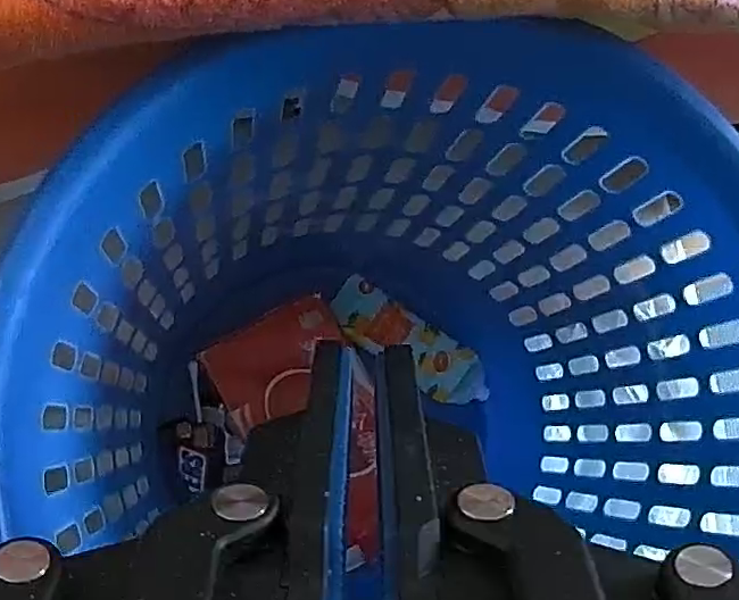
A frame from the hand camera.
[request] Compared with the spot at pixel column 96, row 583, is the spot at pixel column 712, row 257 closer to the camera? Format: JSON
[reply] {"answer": false}
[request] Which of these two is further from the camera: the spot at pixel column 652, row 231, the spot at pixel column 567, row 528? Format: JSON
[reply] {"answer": "spot at pixel column 652, row 231"}
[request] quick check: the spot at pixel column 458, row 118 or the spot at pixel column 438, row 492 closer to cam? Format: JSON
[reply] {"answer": "spot at pixel column 438, row 492"}
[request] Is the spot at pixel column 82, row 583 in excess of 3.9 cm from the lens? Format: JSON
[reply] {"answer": true}
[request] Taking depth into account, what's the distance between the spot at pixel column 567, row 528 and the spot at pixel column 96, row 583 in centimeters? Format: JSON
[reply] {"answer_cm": 5.3}
